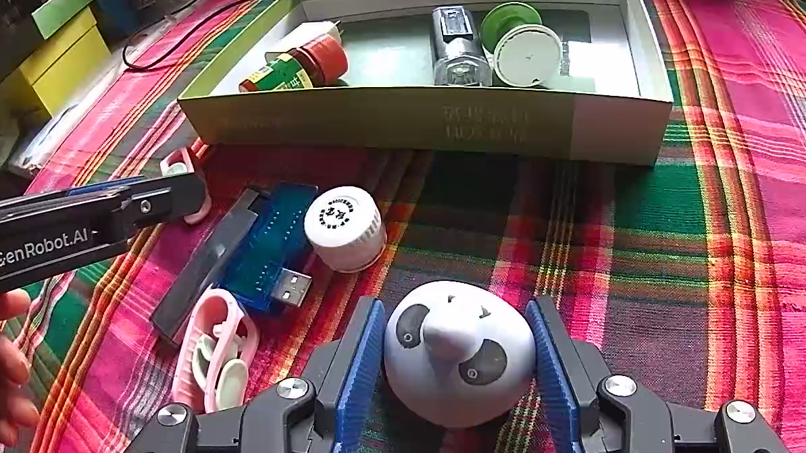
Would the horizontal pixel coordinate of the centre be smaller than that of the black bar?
No.
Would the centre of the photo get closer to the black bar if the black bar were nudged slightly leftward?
No.
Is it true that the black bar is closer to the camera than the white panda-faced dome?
No.
